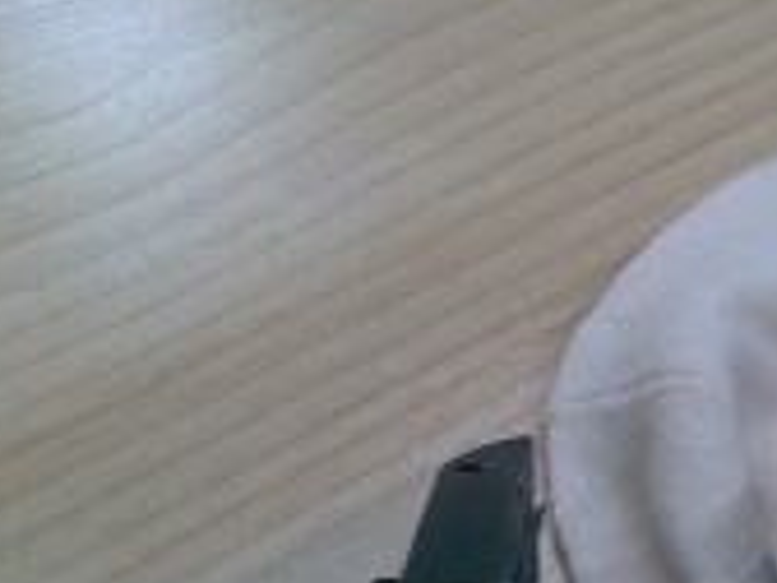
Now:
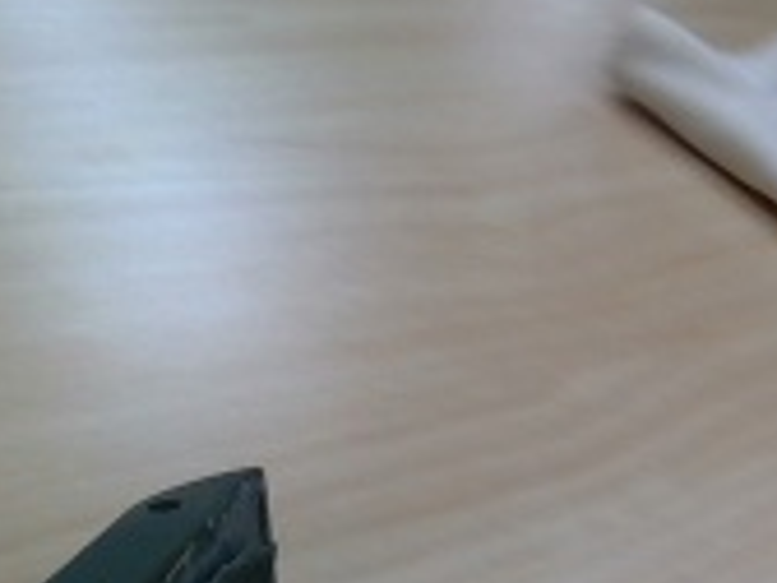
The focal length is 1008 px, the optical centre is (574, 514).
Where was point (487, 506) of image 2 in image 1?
[0, 259]
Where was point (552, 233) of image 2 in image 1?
out of view
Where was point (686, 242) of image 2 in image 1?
out of view
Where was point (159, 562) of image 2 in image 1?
on the gripper
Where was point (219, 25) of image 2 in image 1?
out of view
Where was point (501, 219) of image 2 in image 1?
out of view
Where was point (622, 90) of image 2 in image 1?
out of view
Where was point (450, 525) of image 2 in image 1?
out of view
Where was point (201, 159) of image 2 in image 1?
out of view
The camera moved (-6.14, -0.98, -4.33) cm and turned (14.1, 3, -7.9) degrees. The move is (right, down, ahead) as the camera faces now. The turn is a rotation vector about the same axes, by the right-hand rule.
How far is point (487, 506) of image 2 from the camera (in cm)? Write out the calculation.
Same point in image 1: (0, 259)
Lens distortion: small
Corrected for the turn = (0, 259) rotated by (-14.1, -3, 7.9) degrees = (-23, 429)
Shift in x = -23 - 487 = -510 px
Pixels from centre = -23 - 574 = -597 px
Depth = (focal length × move right - pixels from centre × move ahead) / shift = (1008 × (-6.14) - (-597) × (-4.33)) / (-510) = (-6189.12 - 2585.01) / (-510) = -8774.13 / (-510) = 17.2 cm
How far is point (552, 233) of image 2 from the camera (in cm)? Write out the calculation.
Same point in image 1: out of view, so can't triangulate
Depth by eye ≈ 23.0 cm
